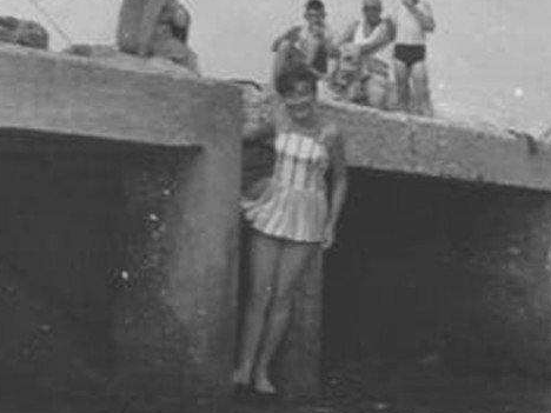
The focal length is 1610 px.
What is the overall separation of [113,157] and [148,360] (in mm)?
1143

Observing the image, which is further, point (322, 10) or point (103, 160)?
point (322, 10)

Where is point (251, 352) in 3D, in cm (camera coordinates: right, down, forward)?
(-13, 79, 875)

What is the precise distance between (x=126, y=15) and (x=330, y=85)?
292 centimetres

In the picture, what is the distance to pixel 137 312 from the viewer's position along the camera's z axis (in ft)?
27.8

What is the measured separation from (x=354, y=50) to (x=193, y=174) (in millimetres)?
5085

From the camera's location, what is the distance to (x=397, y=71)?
13.2 metres

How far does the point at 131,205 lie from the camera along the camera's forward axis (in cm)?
854

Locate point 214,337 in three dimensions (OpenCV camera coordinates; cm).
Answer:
(-32, 68, 840)

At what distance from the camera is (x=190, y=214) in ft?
27.5

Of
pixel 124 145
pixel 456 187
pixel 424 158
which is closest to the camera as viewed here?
pixel 124 145

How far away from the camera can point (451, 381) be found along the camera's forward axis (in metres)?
11.3

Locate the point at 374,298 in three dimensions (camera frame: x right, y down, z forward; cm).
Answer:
(79, 73, 1280)

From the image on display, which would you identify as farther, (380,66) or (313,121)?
(380,66)

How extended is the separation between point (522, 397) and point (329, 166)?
8.00 feet

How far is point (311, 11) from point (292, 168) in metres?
4.29

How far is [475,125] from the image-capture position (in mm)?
10975

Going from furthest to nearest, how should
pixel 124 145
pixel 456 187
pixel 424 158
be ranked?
pixel 456 187, pixel 424 158, pixel 124 145

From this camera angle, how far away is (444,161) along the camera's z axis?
10415 mm

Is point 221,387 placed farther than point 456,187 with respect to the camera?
No

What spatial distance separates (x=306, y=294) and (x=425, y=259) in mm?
3405

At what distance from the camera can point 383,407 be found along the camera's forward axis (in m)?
9.50

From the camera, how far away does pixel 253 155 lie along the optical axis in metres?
9.17
